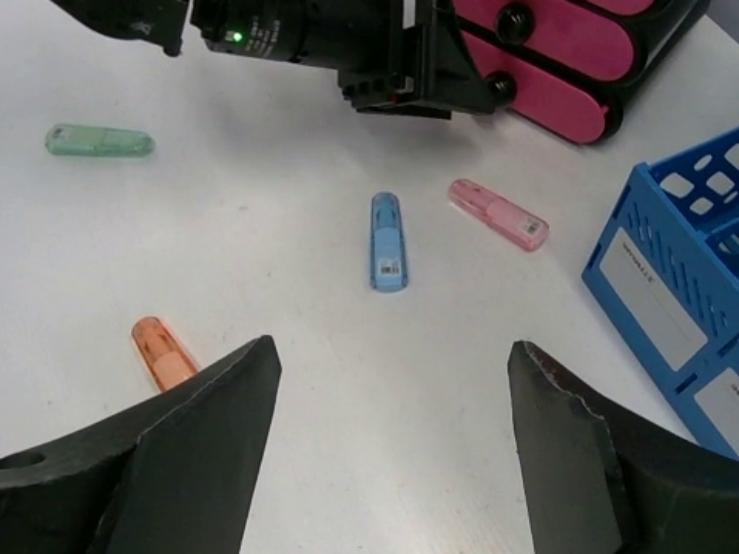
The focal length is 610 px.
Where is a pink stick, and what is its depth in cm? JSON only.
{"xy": [497, 213], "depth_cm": 46.3}
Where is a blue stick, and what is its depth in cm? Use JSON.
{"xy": [389, 241], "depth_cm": 44.6}
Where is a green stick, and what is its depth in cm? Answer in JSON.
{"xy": [99, 141], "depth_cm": 49.5}
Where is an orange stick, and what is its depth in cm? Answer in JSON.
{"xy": [161, 349], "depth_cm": 40.3}
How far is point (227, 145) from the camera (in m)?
0.51
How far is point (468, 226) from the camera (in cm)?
47.1
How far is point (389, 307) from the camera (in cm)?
43.5
